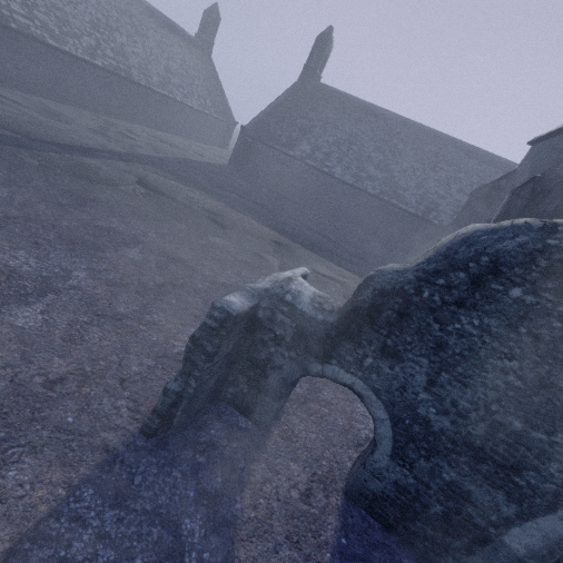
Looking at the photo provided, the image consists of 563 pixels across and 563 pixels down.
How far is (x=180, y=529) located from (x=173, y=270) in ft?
18.4

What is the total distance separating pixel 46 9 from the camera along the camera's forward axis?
2022 centimetres

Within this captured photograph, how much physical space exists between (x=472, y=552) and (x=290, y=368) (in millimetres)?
2779

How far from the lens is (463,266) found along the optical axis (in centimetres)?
371

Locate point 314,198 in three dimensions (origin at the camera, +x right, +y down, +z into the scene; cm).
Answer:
(239, -635, 2772)

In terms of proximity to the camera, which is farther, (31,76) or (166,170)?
(31,76)

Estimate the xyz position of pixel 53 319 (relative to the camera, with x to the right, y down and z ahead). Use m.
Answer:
(-3.32, 0.55, 4.90)

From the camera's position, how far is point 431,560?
14.0ft

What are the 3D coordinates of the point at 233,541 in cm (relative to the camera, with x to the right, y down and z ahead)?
(-49, 255, 342)

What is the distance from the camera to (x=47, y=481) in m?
3.08

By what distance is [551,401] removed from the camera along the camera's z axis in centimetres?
359

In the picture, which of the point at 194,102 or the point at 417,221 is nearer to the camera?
the point at 417,221

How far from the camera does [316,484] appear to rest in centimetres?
453

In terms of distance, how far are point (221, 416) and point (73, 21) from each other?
92.8ft

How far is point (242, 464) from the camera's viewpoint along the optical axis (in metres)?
4.26

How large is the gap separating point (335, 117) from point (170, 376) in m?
29.5

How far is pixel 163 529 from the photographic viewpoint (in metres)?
3.21

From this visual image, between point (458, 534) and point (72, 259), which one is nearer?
point (458, 534)

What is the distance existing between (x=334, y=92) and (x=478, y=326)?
32.5m

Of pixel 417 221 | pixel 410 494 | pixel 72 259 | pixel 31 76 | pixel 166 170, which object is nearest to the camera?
pixel 410 494

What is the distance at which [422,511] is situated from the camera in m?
4.21

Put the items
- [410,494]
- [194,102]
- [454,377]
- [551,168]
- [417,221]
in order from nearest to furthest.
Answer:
1. [454,377]
2. [410,494]
3. [551,168]
4. [417,221]
5. [194,102]

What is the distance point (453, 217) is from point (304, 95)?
16069 millimetres
